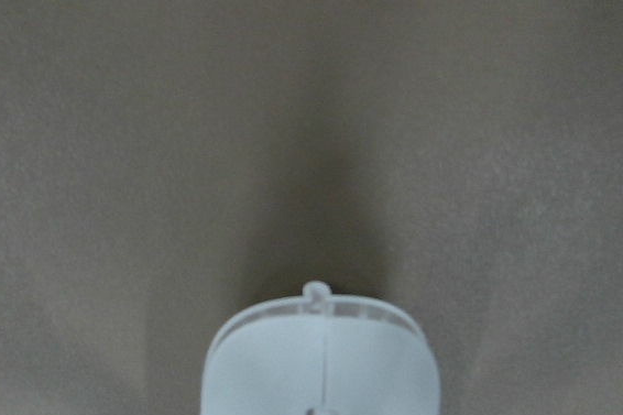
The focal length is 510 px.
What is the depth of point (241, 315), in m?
0.13
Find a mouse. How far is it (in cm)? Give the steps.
Pixel: (320, 395)
Endpoints: (203, 382), (439, 382)
Size in pixels = 439 - 203 = 236 px
Actual size ≈ 6.1 cm
Distance from the camera = focal length · actual size / size in pixels = 510 · 6.1 / 236 = 13.2 cm
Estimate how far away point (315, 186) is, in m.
0.12
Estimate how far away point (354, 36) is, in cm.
9.8
